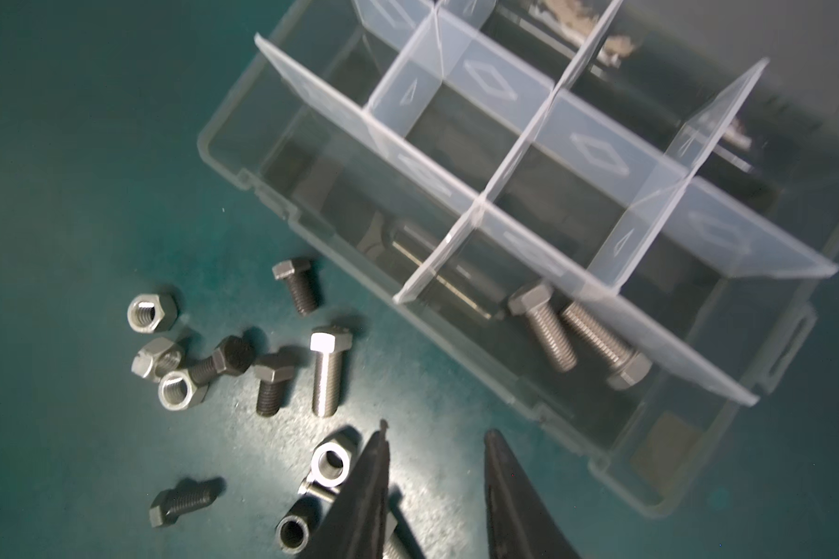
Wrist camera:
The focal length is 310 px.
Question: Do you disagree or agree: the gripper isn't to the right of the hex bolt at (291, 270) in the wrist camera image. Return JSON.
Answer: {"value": "disagree"}

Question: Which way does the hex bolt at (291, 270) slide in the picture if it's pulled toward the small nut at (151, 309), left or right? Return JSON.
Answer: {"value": "left"}

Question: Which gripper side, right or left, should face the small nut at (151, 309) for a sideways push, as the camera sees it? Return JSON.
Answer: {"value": "left"}

